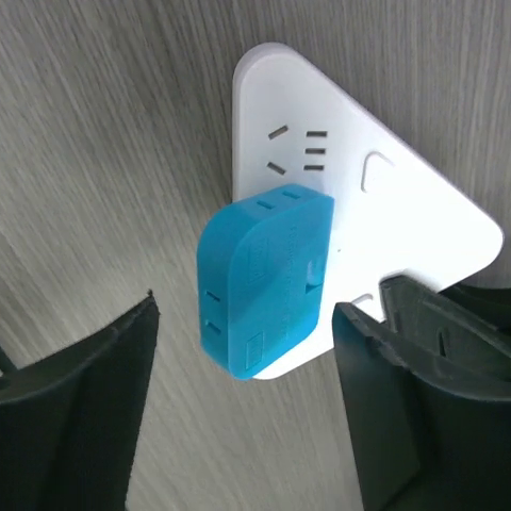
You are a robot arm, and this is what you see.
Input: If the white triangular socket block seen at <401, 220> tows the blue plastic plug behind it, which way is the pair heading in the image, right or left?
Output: right
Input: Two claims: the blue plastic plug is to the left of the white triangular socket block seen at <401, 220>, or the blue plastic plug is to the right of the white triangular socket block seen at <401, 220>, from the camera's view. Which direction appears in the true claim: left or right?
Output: left
